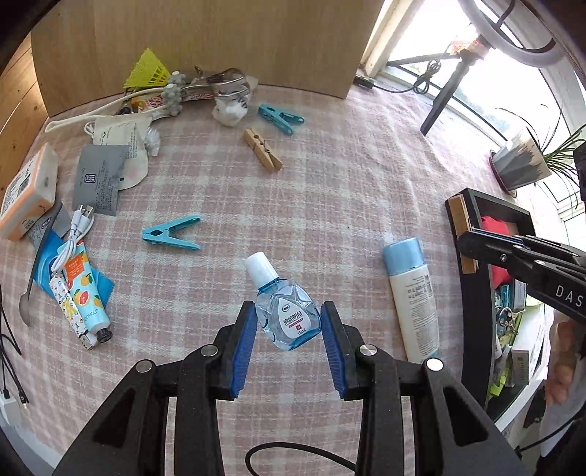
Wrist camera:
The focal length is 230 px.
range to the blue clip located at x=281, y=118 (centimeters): 21.2
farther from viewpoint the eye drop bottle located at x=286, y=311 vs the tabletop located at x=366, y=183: tabletop
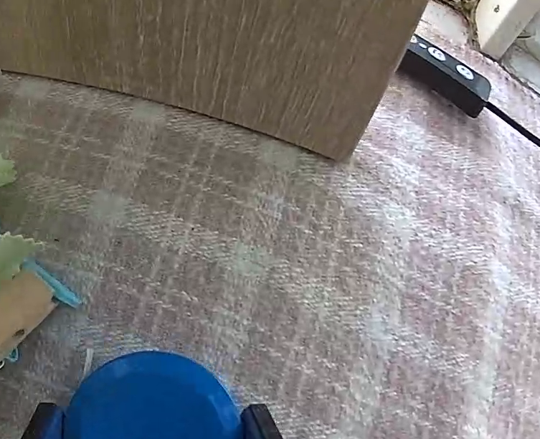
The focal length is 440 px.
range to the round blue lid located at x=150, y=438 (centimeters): 8.9
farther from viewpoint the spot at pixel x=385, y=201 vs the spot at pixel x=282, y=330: spot at pixel x=385, y=201
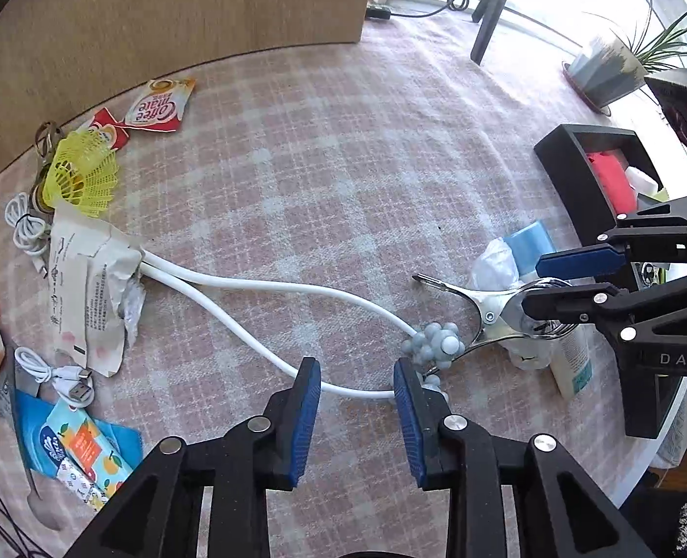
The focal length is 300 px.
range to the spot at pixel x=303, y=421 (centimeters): 8.6
